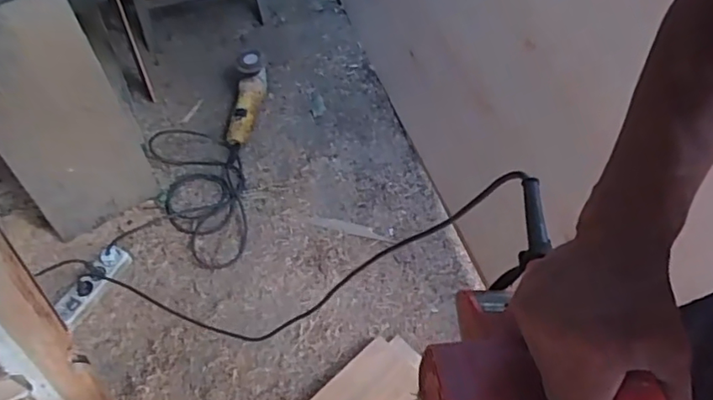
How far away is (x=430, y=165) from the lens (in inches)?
50.15

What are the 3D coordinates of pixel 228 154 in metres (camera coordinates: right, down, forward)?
(-0.364, -0.130, 1.574)

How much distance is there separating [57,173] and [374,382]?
2.926ft

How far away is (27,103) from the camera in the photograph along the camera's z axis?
47.92 inches

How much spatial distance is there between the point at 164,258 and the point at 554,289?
4.015ft

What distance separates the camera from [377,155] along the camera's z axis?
153.8 centimetres

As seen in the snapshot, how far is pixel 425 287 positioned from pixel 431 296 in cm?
2.7

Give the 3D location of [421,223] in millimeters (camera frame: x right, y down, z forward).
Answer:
(165, 61, 1409)

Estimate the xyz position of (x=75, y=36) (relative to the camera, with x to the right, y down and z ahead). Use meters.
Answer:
(-0.624, -0.363, 1.231)

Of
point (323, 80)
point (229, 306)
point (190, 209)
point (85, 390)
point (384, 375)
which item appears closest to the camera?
point (85, 390)

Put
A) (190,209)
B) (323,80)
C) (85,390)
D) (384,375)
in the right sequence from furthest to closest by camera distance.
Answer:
(323,80) → (190,209) → (384,375) → (85,390)

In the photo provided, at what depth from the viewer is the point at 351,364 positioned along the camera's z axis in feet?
3.81

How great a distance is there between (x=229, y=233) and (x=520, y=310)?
3.783 ft

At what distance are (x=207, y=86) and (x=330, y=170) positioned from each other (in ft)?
1.82

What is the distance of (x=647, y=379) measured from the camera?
12.40 inches

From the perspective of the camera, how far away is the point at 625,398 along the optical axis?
30.9 cm

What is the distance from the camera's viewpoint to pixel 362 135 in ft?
5.22

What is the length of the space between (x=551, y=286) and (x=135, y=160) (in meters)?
1.31

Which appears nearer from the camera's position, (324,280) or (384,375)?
(384,375)

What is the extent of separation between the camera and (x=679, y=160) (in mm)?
328

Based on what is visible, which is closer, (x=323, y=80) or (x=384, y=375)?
(x=384, y=375)

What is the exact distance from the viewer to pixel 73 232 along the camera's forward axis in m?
1.43

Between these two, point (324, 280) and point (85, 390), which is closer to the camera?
point (85, 390)
